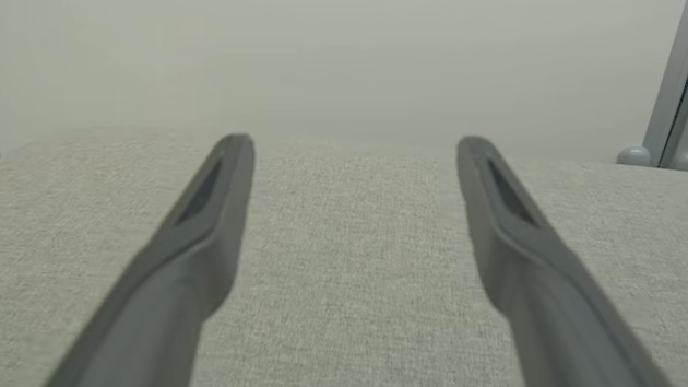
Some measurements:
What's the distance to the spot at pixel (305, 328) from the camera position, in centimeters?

26.6

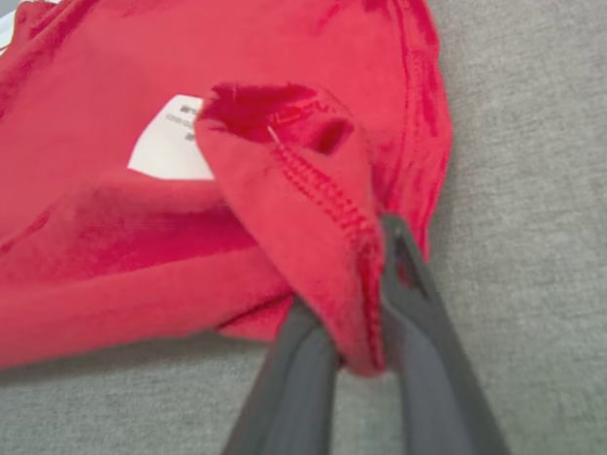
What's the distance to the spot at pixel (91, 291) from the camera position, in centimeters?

15.5

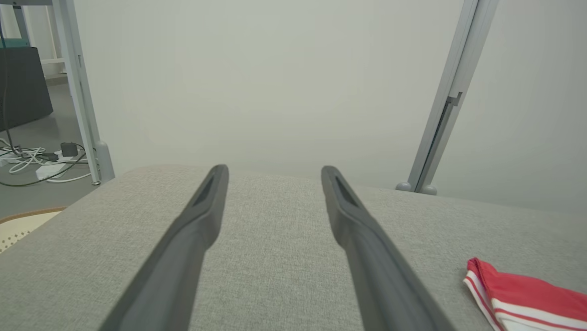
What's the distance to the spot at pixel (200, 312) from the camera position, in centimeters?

20.4

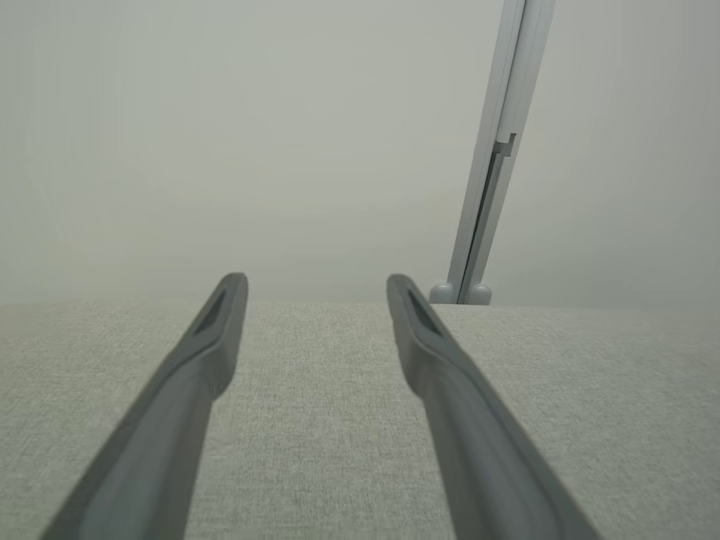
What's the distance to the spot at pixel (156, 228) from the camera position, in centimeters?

59.0

